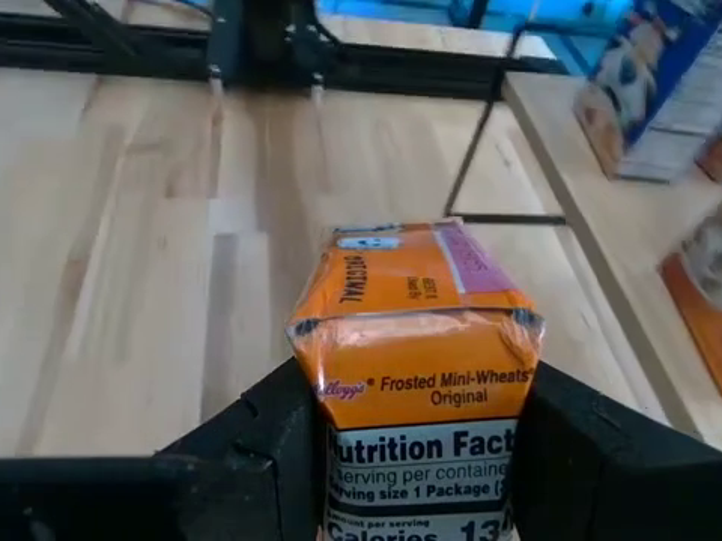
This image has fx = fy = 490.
Query: what is distance of the spot at pixel (357,350) to the camera
In inches, please. Roughly is fine. Write numbers in words.
Result: three inches
Query: What's the distance from my viewpoint to the spot at pixel (95,364)? In inches, please. Roughly is fine. Write numbers in words.
Result: twelve inches
Query: So how far away from us is the spot at pixel (483,99) in this picture? In inches, please. Roughly is fine. Write numbers in words.
Result: twenty-three inches
Query: How do the spot at pixel (503,38) and the spot at pixel (35,154) compare, which is closer to the camera?
Result: the spot at pixel (35,154)
Query: What distance is the spot at pixel (215,215) from the camera at? In inches, please. Roughly is fine. Write numbers in words.
Result: sixteen inches
